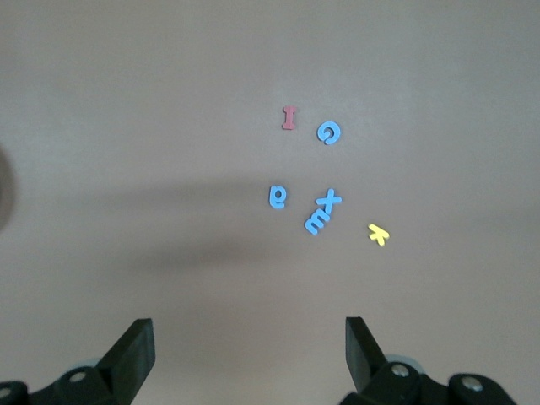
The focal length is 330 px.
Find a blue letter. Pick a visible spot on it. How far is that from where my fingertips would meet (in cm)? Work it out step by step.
Where the fingertips would meet: pixel (250, 322), depth: about 16.4 cm
Blue letter: pixel (276, 202), depth: about 49.4 cm
Forward = object depth - fingertip depth = 49.4 - 16.4 = 33.0 cm
Right of the fingertips: about 1.8 cm
Down from the fingertips: about -6.2 cm
Straight-line distance = sqrt(forward^2 + right^2 + down^2) = sqrt(33.0^2 + 1.8^2 + (-6.2)^2) = 33.6 cm
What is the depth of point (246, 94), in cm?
47.1
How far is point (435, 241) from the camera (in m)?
0.504
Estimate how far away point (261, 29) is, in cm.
45.6
